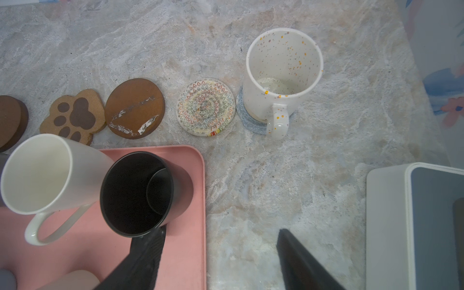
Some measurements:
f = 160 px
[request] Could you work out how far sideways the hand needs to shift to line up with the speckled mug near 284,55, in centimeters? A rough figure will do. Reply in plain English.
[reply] The left-right offset of the speckled mug near 284,55 with respect to the end effector is 9 centimeters right.
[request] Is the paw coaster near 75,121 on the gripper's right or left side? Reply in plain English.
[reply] To reach the paw coaster near 75,121, the hand has to go left.
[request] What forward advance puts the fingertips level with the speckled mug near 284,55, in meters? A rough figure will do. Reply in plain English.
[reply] The along-axis distance from the fingertips to the speckled mug near 284,55 works out to 0.21 meters.
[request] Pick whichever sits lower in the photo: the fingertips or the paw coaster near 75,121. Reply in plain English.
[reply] The fingertips are lower in the photo.
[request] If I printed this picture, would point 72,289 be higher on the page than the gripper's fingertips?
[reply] No.
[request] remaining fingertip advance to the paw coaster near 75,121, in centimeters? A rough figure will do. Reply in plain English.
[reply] Along the gripper's pointing direction, the paw coaster near 75,121 lies ahead of the fingertips by 23 centimeters.
